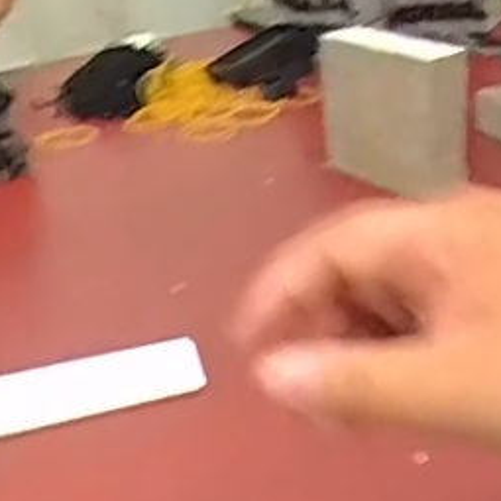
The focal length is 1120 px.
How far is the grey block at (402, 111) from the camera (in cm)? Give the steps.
Edges: (395, 32), (395, 193)
Actual size ~ 11.5 cm
Size in the image = 193 - 32 = 161 px
Distance = focal length * actual size / size in the image = 1120 * 11.5 / 161 = 80.0 cm
